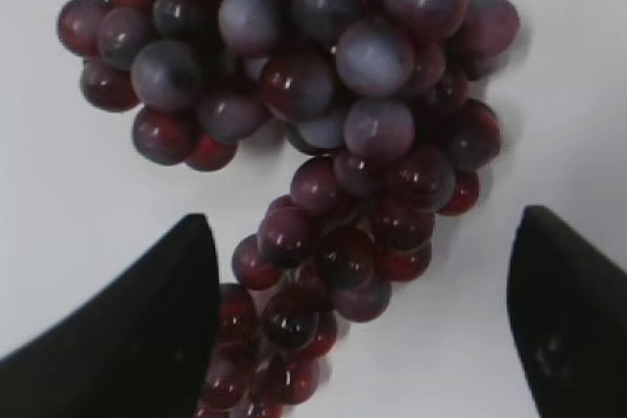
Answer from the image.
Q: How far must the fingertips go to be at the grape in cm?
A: roughly 5.0 cm
